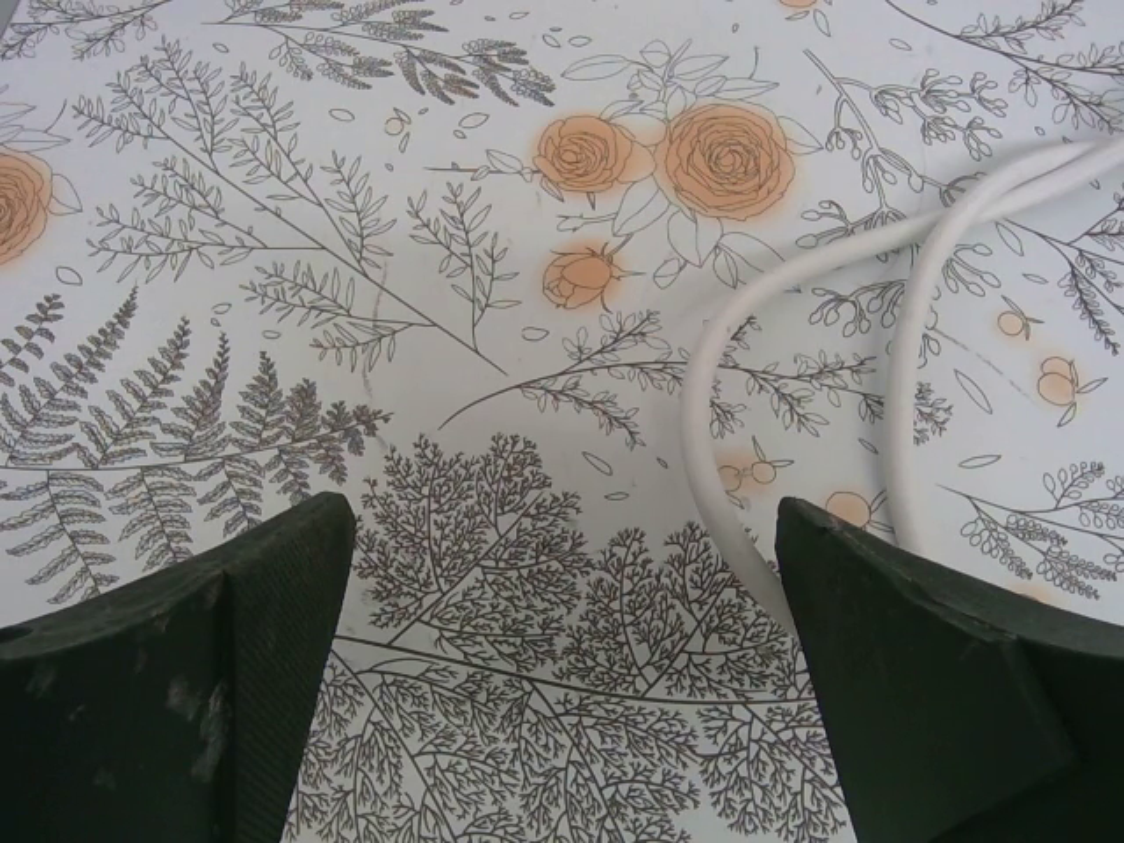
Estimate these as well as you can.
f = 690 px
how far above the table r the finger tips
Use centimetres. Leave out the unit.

2.5

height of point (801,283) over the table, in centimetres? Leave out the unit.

0.0

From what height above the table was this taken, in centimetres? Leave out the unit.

17.4

